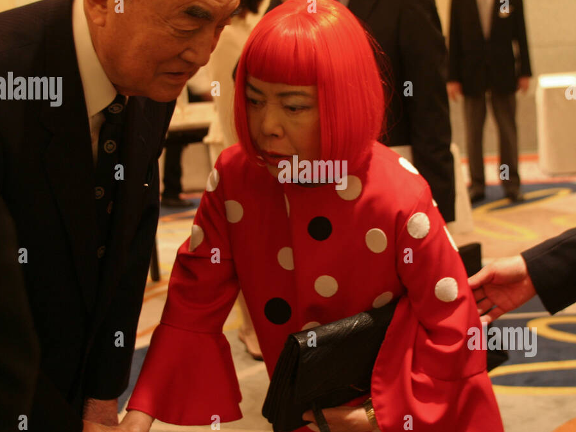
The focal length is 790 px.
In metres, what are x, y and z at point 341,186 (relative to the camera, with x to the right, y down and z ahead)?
(0.10, -0.05, 1.46)

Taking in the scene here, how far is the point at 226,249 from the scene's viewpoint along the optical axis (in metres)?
1.56

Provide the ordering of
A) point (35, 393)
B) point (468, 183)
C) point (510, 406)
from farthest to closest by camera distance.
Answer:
point (468, 183), point (510, 406), point (35, 393)

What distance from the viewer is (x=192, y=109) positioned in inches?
210

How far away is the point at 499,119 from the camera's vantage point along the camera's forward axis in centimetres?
710

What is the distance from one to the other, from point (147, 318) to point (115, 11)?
327cm

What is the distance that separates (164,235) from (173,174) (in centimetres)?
116

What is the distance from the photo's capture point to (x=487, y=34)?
7.11 meters

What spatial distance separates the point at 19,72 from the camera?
52.3 inches

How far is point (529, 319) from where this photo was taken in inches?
160

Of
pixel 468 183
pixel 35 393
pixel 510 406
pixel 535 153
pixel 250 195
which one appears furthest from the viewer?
pixel 535 153

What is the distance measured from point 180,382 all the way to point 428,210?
0.60 m

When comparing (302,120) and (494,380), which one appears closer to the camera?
(302,120)

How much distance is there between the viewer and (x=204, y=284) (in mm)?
1566

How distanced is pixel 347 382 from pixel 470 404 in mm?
243

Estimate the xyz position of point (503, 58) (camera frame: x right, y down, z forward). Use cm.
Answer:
(193, -142, 702)

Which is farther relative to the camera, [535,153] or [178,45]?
[535,153]

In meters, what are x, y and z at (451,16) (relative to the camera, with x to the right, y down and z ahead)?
(1.51, -1.85, 7.24)

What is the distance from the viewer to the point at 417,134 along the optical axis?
8.60 ft

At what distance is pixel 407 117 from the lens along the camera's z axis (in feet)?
8.70

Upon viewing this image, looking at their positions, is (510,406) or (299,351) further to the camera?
(510,406)

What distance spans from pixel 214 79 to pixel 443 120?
166 cm

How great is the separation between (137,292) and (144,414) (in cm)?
26
